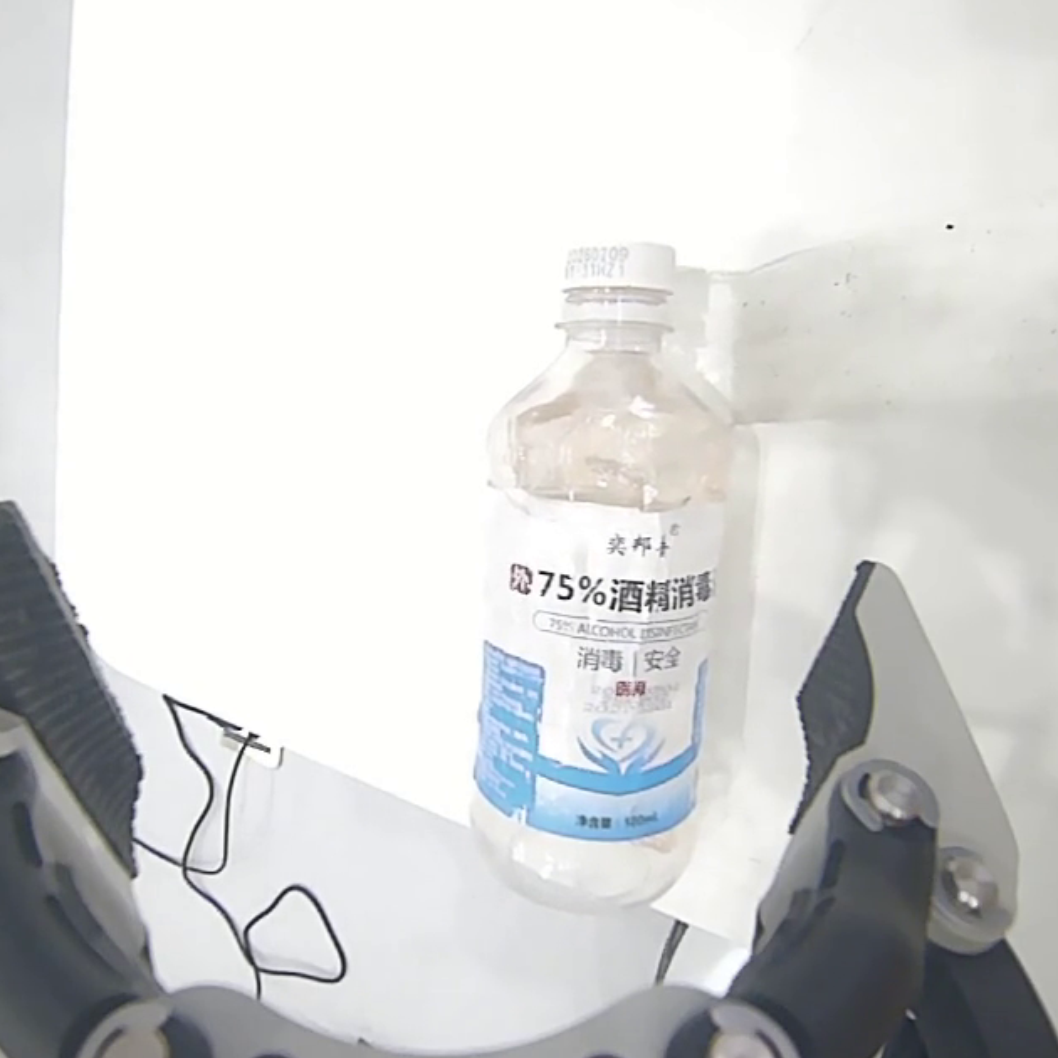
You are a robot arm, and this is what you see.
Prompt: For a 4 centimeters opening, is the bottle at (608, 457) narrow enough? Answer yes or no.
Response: No

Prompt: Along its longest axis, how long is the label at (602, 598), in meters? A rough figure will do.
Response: 0.09 meters

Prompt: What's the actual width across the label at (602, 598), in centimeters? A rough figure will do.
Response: 6 centimeters

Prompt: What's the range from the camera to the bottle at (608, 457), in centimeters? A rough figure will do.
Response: 20 centimeters

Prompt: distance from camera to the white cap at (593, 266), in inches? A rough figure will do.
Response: 8 inches

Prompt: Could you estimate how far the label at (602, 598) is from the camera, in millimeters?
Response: 201 millimeters

